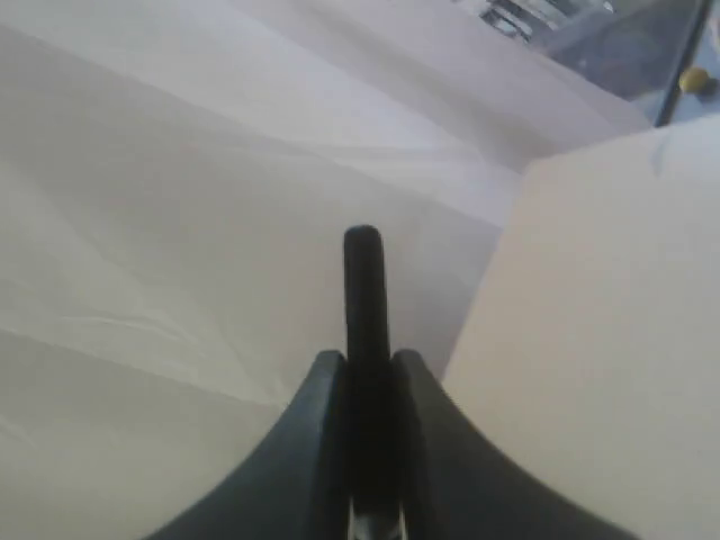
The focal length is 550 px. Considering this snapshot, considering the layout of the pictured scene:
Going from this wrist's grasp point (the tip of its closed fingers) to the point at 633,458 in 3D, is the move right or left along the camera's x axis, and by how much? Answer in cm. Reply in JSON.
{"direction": "right", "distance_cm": 14.3}

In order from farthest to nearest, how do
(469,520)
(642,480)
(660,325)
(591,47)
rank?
(591,47), (660,325), (642,480), (469,520)

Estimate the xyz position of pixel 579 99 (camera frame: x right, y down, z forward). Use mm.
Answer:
(240, -159, 605)

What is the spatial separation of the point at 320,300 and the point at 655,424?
1.008ft

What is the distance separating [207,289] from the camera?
49.6cm

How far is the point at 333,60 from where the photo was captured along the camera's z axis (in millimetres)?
525

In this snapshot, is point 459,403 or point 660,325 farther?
point 459,403

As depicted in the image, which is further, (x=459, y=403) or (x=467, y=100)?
(x=467, y=100)

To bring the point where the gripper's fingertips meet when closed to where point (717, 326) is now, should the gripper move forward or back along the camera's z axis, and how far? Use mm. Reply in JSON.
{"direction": "forward", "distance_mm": 164}

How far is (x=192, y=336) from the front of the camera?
494 millimetres

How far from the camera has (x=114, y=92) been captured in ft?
1.54

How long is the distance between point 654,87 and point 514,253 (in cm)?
141.5

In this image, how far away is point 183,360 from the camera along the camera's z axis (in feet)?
1.61

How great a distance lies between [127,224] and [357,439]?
0.42 metres

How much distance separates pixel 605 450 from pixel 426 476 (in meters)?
0.28

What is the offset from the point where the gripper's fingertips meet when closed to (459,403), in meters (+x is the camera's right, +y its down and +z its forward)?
(0.082, 0.097, 0.342)

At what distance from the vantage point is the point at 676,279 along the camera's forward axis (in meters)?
0.32

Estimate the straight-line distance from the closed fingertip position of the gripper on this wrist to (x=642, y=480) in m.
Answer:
0.23

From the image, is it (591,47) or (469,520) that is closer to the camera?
(469,520)

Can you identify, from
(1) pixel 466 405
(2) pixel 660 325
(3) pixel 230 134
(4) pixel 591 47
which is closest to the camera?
(2) pixel 660 325

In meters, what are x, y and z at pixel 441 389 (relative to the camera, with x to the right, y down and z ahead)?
(0.015, 0.025, 0.097)

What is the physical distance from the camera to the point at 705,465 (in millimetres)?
258

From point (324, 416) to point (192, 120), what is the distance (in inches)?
17.52

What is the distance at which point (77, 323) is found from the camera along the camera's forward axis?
1.527 ft

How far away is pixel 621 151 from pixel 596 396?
0.19m

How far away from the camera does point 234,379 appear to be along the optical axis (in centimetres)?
50.5

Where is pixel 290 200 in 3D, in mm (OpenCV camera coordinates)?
(-63, -43, 517)
